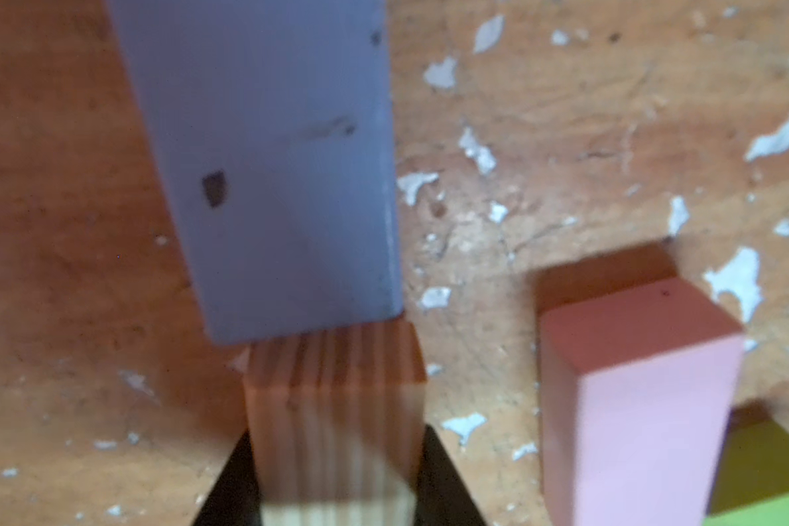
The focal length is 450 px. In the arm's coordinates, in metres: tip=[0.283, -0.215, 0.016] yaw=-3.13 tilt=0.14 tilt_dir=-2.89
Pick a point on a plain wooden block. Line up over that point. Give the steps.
Plain wooden block: at (335, 446)
Where the gripper would land: (336, 449)
Offset right in the image ≈ -0.002 m
Offset up in the image ≈ 0.017 m
Image right, in the arm's axes = (cos(yaw), sin(yaw)) = (cos(-3.13), sin(-3.13)) = (-1.000, -0.012)
Image up, in the arm's axes = (-sin(yaw), cos(yaw)) = (0.012, -1.000)
Move = offset right × image right + offset up × image up = -0.002 × (-1.000, -0.012) + 0.017 × (0.012, -1.000) = (0.002, -0.017) m
Target = tip + move = (0.283, -0.215) + (0.002, -0.017) = (0.285, -0.232) m
Length of the move = √(0.002² + (-0.017)²) = 0.017 m
Lined up already (within 0.02 m)? 0.017 < 0.02, so yes
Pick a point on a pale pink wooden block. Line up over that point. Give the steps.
Pale pink wooden block: at (640, 352)
Where the gripper would land: (336, 449)
Offset right in the image ≈ 0.051 m
Offset up in the image ≈ 0.030 m
Image right, in the arm's axes = (cos(yaw), sin(yaw)) = (cos(-3.13), sin(-3.13)) = (-1.000, -0.012)
Image up, in the arm's axes = (-sin(yaw), cos(yaw)) = (0.012, -1.000)
Move = offset right × image right + offset up × image up = 0.051 × (-1.000, -0.012) + 0.030 × (0.012, -1.000) = (-0.051, -0.031) m
Target = tip + move = (0.283, -0.215) + (-0.051, -0.031) = (0.232, -0.246) m
Length of the move = √((-0.051)² + (-0.031)²) = 0.060 m
Lined up already (within 0.02 m)? 0.060 ≥ 0.02, so no
